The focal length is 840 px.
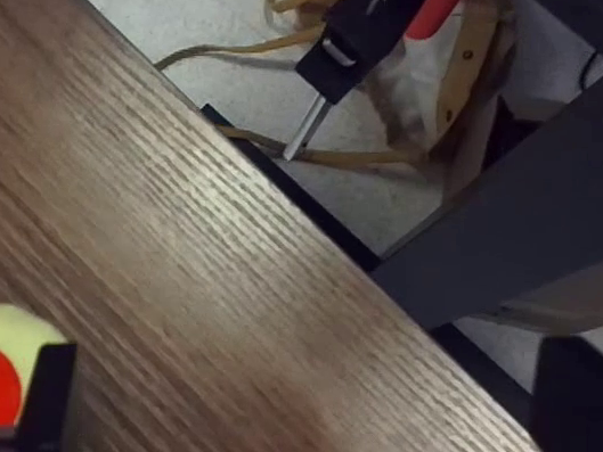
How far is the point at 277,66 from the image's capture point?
1087 millimetres

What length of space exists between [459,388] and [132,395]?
9.9 cm

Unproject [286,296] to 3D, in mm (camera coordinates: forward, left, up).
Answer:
(261, 5, -22)

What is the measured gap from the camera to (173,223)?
10.32 inches

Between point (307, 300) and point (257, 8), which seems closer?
point (307, 300)

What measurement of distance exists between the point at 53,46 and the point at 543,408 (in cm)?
19.1

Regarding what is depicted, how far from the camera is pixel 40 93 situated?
0.268 meters

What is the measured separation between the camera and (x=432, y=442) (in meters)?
0.255

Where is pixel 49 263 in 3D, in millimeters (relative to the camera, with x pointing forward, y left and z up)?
(254, 79, -12)

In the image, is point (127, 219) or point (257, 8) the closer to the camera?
point (127, 219)

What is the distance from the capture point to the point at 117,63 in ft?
0.898

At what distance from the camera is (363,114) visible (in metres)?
1.084

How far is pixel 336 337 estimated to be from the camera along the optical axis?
0.854 ft

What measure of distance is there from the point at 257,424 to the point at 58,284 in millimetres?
75

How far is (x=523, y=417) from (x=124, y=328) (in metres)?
0.857

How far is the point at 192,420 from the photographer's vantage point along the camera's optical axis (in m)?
0.247

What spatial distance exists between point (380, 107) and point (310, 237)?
79.3 centimetres

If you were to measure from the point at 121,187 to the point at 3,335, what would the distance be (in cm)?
6.7

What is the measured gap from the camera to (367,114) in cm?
108.5

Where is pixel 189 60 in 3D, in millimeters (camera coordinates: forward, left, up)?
(1079, 145, 212)

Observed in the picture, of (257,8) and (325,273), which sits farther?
(257,8)
